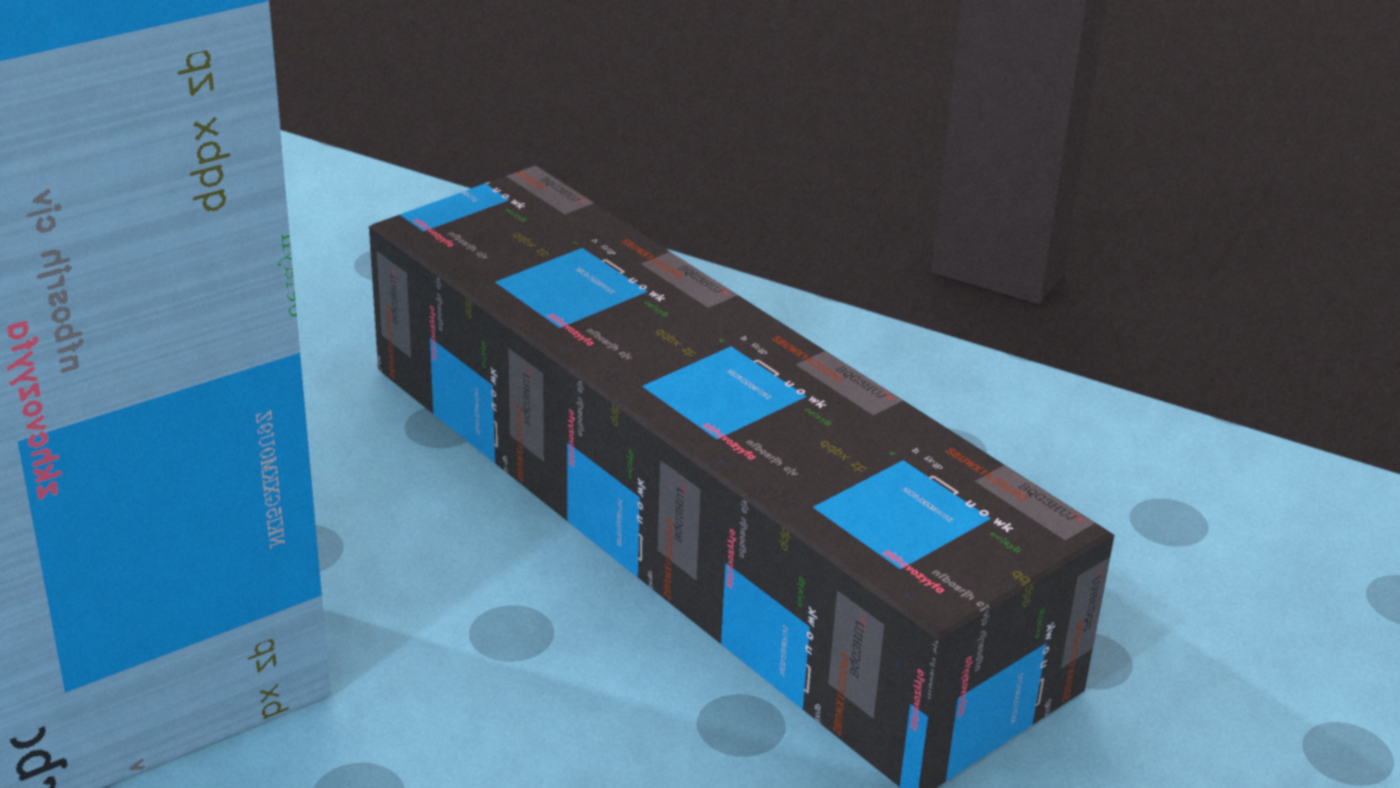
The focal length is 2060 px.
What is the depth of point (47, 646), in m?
0.348
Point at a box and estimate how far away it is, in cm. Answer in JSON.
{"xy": [744, 473], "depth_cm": 39.0}
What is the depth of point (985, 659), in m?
0.368
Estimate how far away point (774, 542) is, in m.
0.382
